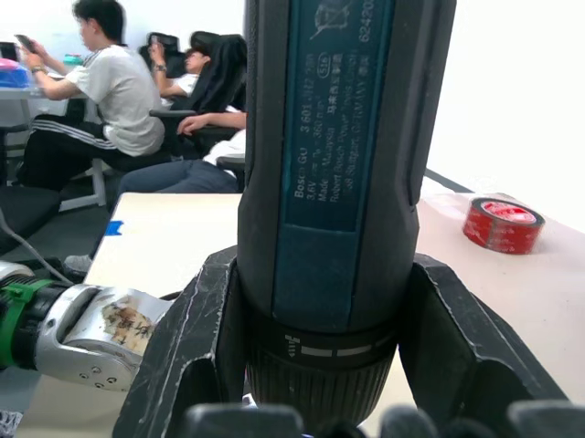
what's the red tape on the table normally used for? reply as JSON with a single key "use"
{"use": "sticking or sealing things together"}
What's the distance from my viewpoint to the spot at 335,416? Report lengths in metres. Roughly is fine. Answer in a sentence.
The estimated depth of the spot at 335,416 from the camera is 0.08 m.
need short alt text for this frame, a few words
Bosch power tool held in black gripper jaws
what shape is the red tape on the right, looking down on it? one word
round
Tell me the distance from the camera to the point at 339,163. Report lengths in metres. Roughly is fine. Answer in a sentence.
The point at 339,163 appears at a camera distance of 0.06 m.
